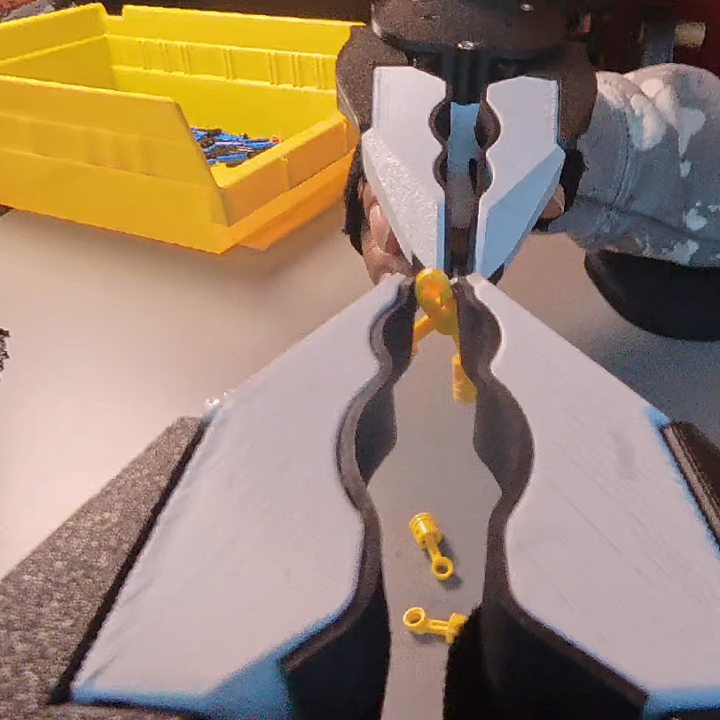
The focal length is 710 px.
1. Please give distance of the small yellow piston assembly at (436, 315) from pixel (177, 249). (Unit: millimeters) Number only.
366
2. what is distance of pixel (374, 167) to the camera
(Unit: millimeters) Number only.
216
3. Where along the depth axis is pixel (340, 620), counting from the camera in millimeters? Number only.
71
